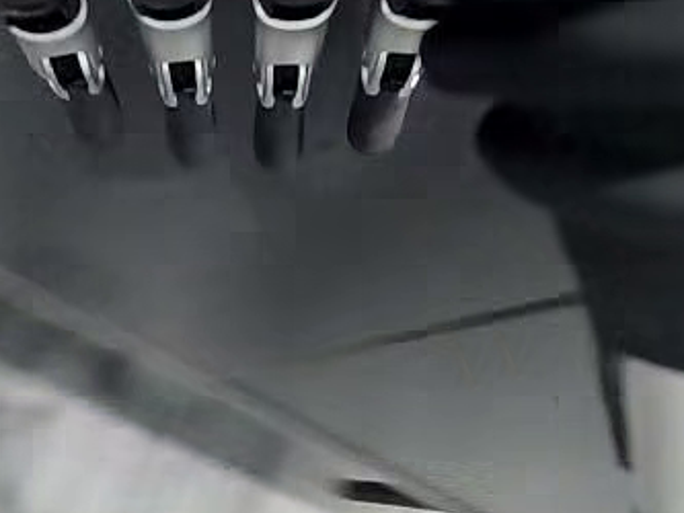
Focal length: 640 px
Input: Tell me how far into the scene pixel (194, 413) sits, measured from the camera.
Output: 69.9 cm
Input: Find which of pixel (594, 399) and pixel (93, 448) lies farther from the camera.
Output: Pixel (93, 448)
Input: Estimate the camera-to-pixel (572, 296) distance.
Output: 31.6 cm
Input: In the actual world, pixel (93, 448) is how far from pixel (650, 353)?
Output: 59.6 cm
